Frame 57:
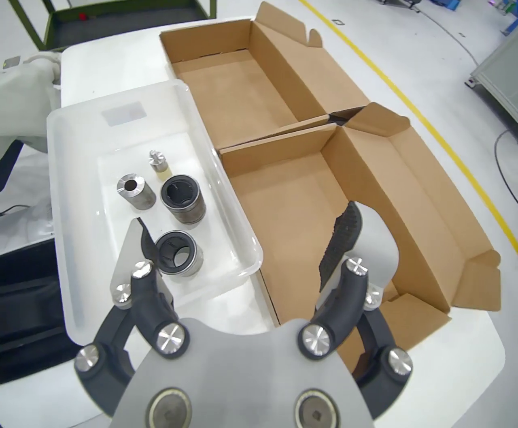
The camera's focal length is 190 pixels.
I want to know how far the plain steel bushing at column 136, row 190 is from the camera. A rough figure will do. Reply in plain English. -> The distance from the camera to the plain steel bushing at column 136, row 190 is 26 cm.
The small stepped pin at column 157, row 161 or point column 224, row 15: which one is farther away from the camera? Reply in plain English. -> Of the pair the small stepped pin at column 157, row 161 and point column 224, row 15, the one farther out is point column 224, row 15.
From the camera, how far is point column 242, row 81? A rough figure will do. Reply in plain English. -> Point column 242, row 81 sits 44 cm from the camera.
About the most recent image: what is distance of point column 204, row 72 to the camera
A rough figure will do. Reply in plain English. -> Looking through the camera, point column 204, row 72 is about 43 cm away.
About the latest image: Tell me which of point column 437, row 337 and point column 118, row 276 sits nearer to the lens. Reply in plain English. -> In the depth comparison of point column 437, row 337 and point column 118, row 276, the closer one is point column 118, row 276.
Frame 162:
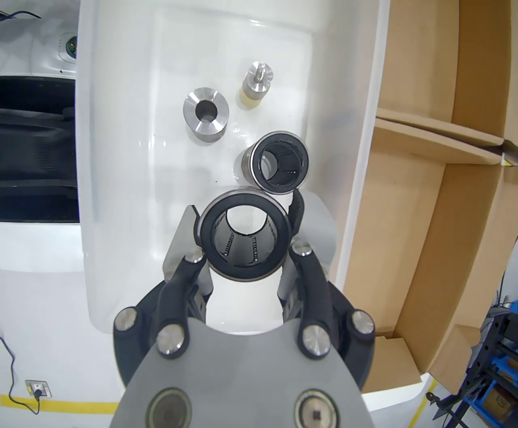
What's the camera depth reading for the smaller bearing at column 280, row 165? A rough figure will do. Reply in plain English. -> Seen from the camera, the smaller bearing at column 280, row 165 lies at a depth of 20 cm.
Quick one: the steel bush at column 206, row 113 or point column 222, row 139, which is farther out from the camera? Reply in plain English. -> Of the pair point column 222, row 139 and the steel bush at column 206, row 113, the one farther out is point column 222, row 139.
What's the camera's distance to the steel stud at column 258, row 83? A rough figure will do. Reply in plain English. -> From where the picture was taken, the steel stud at column 258, row 83 is about 16 cm away.
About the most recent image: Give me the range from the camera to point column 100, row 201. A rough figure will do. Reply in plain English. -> The camera is separated from point column 100, row 201 by 14 cm.
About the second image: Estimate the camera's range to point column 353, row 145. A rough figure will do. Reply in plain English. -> Along the camera's viewing axis, point column 353, row 145 is 14 cm out.
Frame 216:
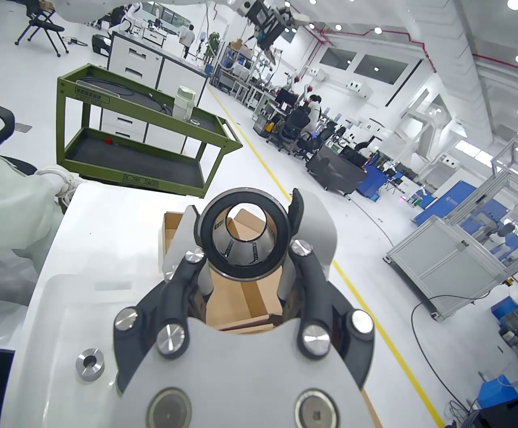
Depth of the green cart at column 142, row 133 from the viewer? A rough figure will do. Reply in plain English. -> The green cart at column 142, row 133 sits 176 cm from the camera.
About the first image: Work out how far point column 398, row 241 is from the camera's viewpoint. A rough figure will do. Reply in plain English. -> From the lens, point column 398, row 241 is about 28 cm away.
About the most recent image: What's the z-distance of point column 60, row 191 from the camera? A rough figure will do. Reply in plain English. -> Point column 60, row 191 lies at roughly 58 cm from the camera.
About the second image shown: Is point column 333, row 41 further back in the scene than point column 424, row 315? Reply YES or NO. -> NO.
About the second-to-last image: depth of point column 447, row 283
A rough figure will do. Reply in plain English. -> The depth of point column 447, row 283 is 25 cm.
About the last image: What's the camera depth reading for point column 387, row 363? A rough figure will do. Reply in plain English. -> Along the camera's viewing axis, point column 387, row 363 is 133 cm out.
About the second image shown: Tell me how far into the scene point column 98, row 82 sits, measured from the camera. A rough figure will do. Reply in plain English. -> The range from the camera to point column 98, row 82 is 12 cm.
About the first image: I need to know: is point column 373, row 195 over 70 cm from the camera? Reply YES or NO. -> NO.
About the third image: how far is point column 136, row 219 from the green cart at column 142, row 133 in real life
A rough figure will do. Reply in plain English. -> Measured in 3D, the distance from the green cart at column 142, row 133 to point column 136, row 219 is 154 cm.
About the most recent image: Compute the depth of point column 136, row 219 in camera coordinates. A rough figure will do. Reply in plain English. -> The estimated depth of point column 136, row 219 from the camera is 57 cm.
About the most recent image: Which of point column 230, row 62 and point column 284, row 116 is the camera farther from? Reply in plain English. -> Of point column 230, row 62 and point column 284, row 116, the one with the larger depth is point column 230, row 62.
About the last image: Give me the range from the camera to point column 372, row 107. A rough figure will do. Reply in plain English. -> Point column 372, row 107 sits 698 cm from the camera.
